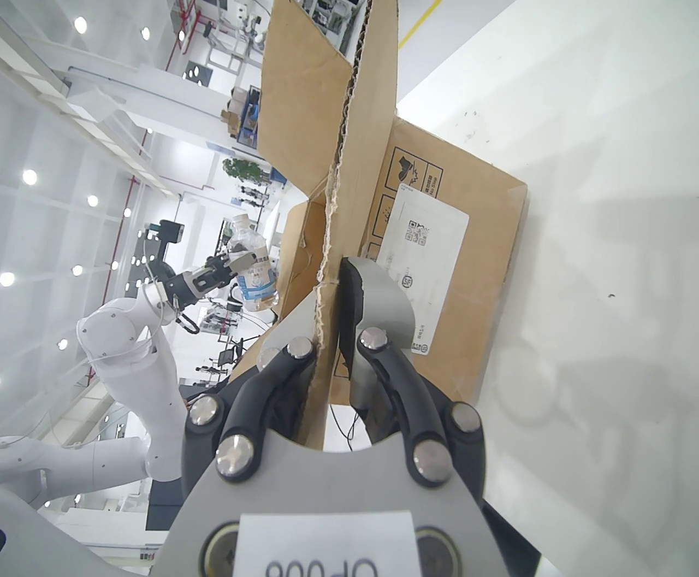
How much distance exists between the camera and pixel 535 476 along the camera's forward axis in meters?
0.192

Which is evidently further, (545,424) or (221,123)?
(221,123)

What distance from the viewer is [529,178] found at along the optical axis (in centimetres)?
25.2

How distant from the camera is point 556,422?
18.8 cm

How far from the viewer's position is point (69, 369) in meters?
6.064

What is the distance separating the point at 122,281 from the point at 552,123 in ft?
32.131

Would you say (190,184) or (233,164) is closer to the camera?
(233,164)

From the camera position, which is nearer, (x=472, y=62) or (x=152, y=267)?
(x=472, y=62)

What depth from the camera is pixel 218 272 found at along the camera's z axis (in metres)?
0.440

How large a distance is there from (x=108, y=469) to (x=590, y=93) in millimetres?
830

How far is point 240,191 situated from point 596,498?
8134 mm

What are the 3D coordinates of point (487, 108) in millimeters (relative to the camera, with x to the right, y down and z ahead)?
(192, -222, 322)

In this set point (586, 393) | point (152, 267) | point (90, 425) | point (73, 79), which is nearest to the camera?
point (586, 393)

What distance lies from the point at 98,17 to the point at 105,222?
185.19 inches

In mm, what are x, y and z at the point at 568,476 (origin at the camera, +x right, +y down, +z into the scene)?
(166, 141, 172)

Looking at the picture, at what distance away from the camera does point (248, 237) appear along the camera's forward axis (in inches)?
18.44

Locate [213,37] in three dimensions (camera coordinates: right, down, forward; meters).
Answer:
(-2.341, -4.552, 4.592)

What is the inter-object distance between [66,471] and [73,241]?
26.684 ft

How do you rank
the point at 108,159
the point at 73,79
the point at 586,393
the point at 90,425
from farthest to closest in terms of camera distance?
the point at 108,159 > the point at 90,425 > the point at 73,79 > the point at 586,393

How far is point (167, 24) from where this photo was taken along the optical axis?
583.4 centimetres

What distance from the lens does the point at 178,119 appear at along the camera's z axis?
17.266 ft

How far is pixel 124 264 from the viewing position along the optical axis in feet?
24.577

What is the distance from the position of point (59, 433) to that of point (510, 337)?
338.16 inches
